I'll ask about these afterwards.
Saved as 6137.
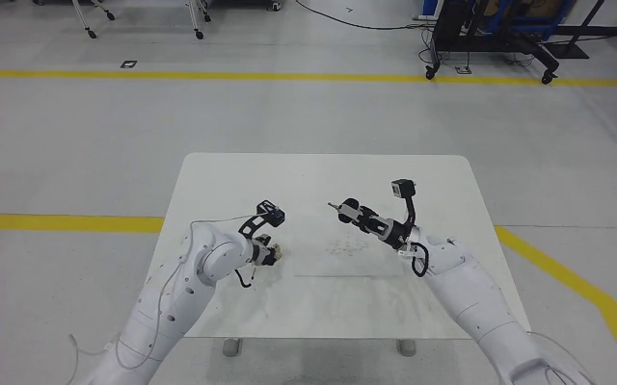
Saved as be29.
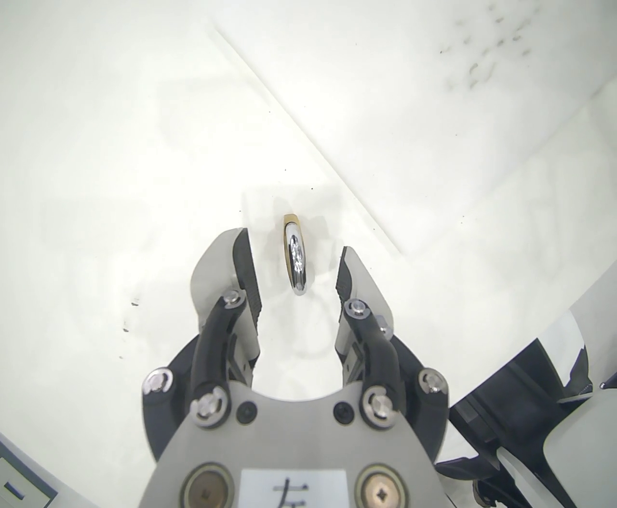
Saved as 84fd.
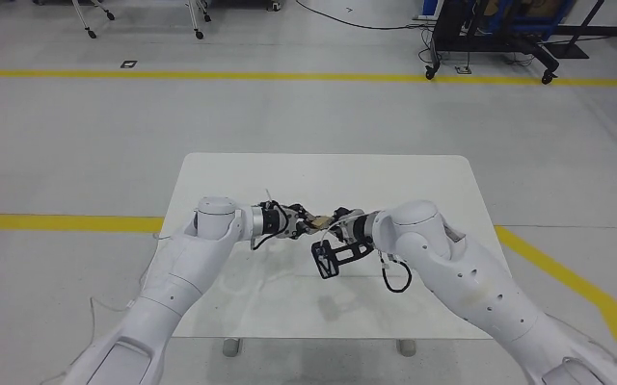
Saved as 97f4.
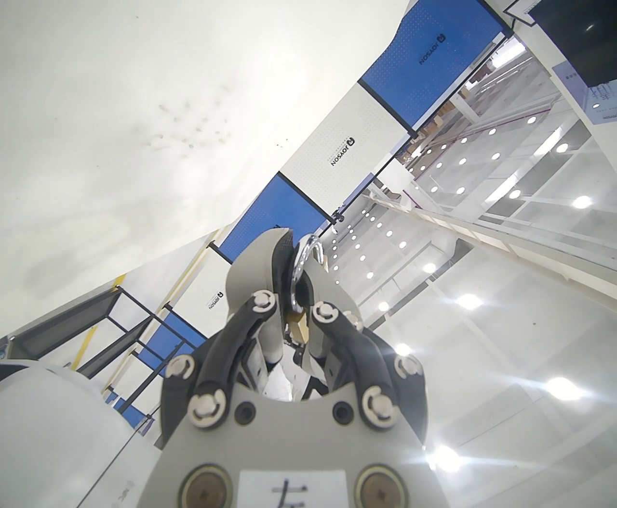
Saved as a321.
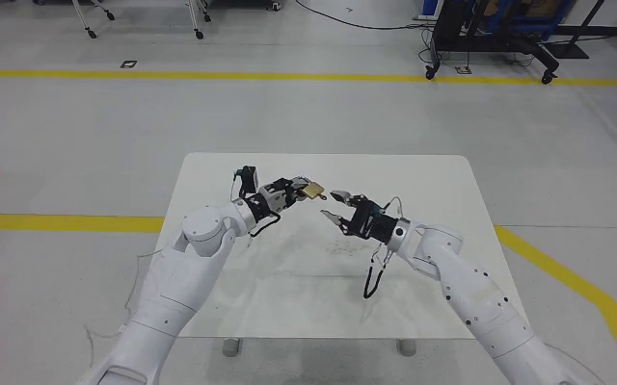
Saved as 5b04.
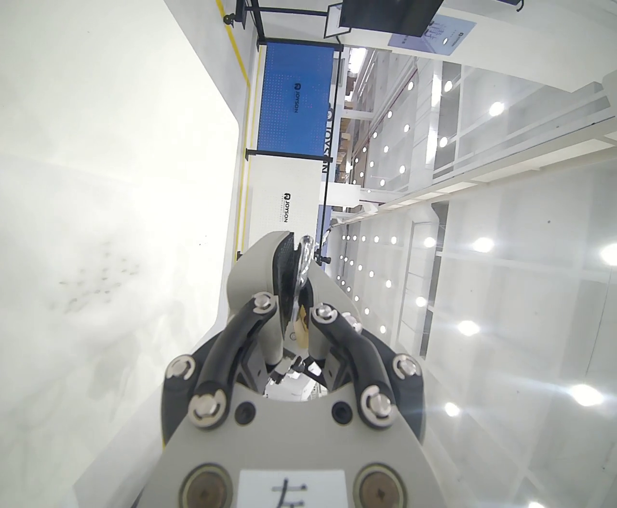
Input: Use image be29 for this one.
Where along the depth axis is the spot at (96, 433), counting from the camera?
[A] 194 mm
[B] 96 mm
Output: [A]
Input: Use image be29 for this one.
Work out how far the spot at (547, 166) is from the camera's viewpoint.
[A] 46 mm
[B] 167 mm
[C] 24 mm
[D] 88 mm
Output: [B]
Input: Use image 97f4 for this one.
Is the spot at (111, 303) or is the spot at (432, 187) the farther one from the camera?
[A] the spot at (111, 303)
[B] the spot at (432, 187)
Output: [B]
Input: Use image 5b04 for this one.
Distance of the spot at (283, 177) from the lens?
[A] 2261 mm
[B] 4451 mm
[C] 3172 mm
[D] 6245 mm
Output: [C]
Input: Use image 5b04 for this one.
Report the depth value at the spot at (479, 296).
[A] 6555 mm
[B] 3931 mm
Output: [A]
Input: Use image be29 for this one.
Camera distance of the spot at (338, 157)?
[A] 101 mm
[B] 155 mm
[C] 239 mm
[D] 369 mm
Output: [B]
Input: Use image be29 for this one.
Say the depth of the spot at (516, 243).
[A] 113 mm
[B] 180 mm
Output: [B]
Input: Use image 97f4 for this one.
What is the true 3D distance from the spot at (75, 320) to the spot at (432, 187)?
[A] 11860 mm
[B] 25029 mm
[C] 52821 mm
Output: [A]
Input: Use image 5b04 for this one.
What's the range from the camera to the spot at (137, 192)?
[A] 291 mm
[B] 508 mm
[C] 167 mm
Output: [A]
